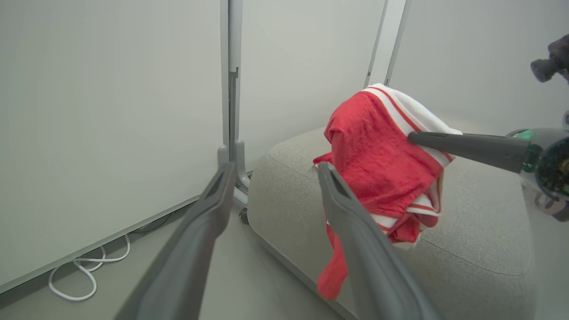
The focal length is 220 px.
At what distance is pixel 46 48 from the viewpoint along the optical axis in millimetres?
371

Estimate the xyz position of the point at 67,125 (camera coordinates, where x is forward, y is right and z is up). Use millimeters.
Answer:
(435, -457, 60)

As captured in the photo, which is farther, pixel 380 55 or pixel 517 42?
pixel 380 55

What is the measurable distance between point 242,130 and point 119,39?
45.7 centimetres

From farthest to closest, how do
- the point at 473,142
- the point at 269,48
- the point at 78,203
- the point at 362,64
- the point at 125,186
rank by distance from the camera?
the point at 362,64, the point at 269,48, the point at 125,186, the point at 78,203, the point at 473,142

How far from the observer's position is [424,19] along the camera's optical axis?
1.17m

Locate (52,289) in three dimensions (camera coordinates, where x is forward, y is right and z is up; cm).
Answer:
(50.1, -58.4, -34.2)

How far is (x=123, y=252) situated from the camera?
630 millimetres

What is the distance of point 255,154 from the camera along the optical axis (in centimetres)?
94.5

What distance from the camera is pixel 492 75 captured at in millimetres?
1037

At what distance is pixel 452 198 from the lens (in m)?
0.38

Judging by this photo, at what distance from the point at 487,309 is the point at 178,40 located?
0.79 meters

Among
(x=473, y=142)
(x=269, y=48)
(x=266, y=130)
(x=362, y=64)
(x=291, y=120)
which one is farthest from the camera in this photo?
(x=362, y=64)

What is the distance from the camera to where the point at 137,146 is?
0.56 metres

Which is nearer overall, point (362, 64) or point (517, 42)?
point (517, 42)

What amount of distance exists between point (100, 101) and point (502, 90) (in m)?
1.60

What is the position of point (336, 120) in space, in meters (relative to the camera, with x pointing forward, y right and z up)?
(0.190, 0.045, 0.029)

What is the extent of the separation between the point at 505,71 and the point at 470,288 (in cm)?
122.5

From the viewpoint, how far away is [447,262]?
307mm

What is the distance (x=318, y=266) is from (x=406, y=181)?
34.7cm

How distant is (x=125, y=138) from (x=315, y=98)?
850 mm

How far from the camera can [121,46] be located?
461mm
